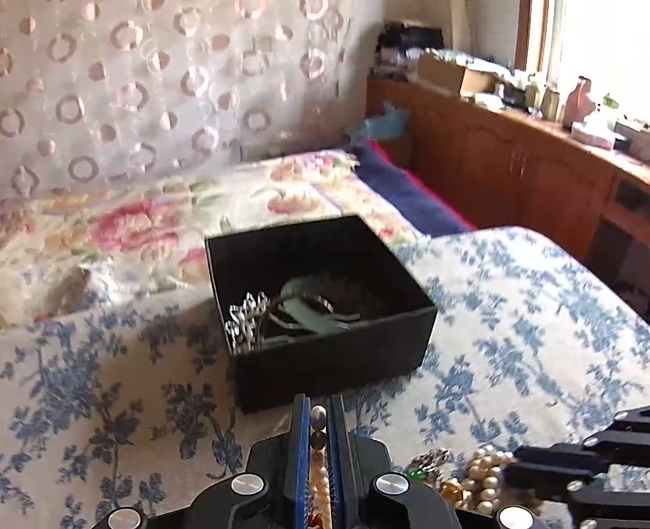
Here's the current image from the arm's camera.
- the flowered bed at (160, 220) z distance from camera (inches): 41.3
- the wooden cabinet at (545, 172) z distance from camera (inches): 50.0
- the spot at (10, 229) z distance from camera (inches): 37.1
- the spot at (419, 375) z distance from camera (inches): 10.3
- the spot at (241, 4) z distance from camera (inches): 64.1
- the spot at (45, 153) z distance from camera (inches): 61.4
